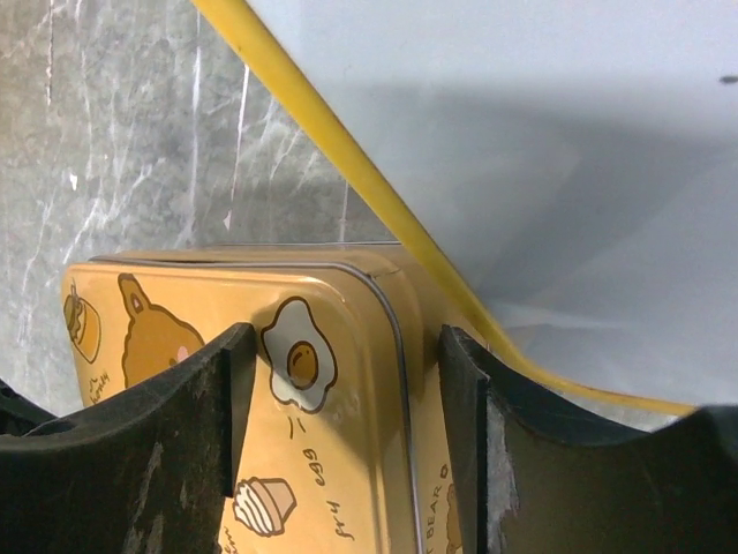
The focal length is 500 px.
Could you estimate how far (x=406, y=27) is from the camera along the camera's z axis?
0.600 feet

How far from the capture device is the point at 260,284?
0.485 feet

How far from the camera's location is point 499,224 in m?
0.172

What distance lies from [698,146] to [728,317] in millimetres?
47

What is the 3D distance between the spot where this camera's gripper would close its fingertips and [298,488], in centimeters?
5.0

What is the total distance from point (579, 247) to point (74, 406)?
42.1 cm

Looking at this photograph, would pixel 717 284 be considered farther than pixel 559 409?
Yes

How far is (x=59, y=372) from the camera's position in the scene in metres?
0.425

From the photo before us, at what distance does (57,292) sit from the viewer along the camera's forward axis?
406mm

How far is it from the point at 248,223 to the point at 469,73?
13.2 cm

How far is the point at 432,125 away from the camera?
18.2cm

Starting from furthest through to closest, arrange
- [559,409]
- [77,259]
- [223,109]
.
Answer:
[77,259], [223,109], [559,409]

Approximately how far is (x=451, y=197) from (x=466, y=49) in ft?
0.166

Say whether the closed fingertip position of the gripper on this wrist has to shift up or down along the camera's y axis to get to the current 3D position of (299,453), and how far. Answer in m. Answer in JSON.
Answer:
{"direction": "down", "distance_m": 0.035}

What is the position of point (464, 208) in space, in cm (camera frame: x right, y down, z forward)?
(3.4, -2.5, 17.9)

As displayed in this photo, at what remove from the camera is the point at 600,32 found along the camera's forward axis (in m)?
0.144

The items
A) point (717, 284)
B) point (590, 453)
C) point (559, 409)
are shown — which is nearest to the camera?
point (590, 453)

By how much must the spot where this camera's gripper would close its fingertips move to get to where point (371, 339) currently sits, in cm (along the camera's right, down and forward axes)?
(0.6, -0.1, -1.7)

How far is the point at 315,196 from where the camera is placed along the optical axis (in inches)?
8.69

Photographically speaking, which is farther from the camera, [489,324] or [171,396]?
[489,324]

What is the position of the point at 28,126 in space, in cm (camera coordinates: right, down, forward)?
(-27.6, -12.2, 40.1)

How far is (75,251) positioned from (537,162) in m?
0.349

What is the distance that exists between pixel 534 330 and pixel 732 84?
88 mm

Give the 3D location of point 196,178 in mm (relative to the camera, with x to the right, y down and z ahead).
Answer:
(-94, -54, 271)

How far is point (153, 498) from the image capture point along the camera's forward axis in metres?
0.072

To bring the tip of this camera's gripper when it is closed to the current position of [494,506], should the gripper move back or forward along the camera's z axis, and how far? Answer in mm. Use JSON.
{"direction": "back", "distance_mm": 72}

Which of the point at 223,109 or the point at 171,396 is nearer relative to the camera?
the point at 171,396
